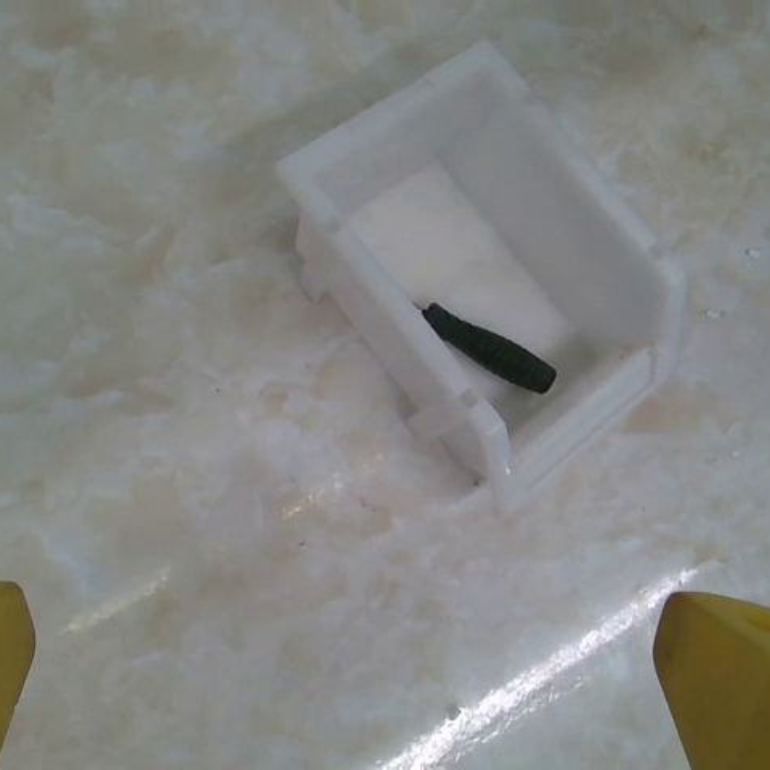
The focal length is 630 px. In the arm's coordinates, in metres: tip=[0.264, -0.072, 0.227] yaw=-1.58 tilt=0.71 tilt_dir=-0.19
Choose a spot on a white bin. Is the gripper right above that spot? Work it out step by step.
White bin: at (454, 199)
Going straight down, the gripper lands at: (273, 570)
Offset right in the picture ≈ 0.094 m
Offset up in the picture ≈ 0.201 m
Picture right, in the arm's axes = (cos(yaw), sin(yaw)) = (cos(-1.58), sin(-1.58)) = (-0.009, -1.000)
Picture up, in the arm's axes = (-sin(yaw), cos(yaw)) = (1.000, -0.009)
Move = offset right * picture right + offset up * picture up = 0.094 * (-0.009, -1.000) + 0.201 * (1.000, -0.009) = (0.200, -0.096) m
Target = tip + move = (0.264, -0.072) + (0.200, -0.096) = (0.464, -0.168) m
Distance to move = sqrt(0.200^2 + (-0.096)^2) = 0.222 m
Lined up (within 0.02 m)? 0.222 >= 0.02, so no
